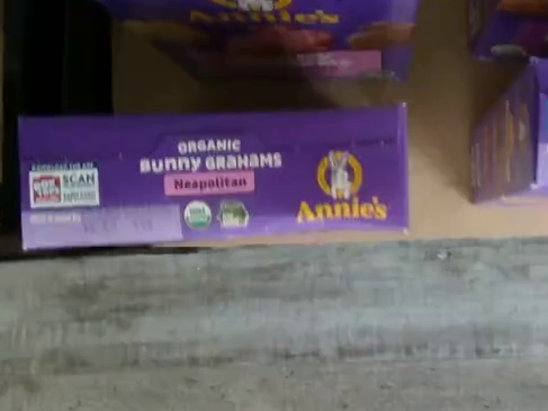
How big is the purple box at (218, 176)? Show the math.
Actual size ≈ 13.5 cm
Endpoints: (21, 184), (406, 170)
Size in pixels = √((406 - 21)² + (184 - 170)²) = 385 px
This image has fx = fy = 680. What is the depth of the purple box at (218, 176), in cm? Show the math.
Distance = focal length · actual size / size in pixels = 680 · 13.5 / 385 = 23.8 cm
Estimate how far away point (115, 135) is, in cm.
23.8
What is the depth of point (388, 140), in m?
0.234
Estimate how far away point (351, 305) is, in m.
0.501
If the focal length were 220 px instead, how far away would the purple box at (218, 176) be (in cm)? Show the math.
Distance = focal length · actual size / size in pixels = 220 · 13.5 / 385 = 7.7 cm
